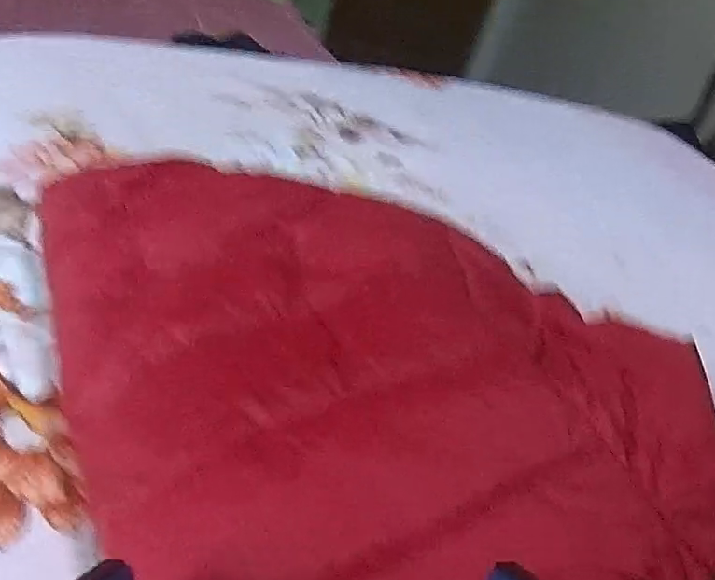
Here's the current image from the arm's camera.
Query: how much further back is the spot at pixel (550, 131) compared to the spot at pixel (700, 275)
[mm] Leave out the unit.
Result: 204
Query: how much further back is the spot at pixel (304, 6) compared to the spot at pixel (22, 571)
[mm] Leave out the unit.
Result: 2731
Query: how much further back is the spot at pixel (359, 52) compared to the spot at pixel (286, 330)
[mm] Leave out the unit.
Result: 3031
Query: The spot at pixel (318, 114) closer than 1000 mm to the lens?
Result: yes
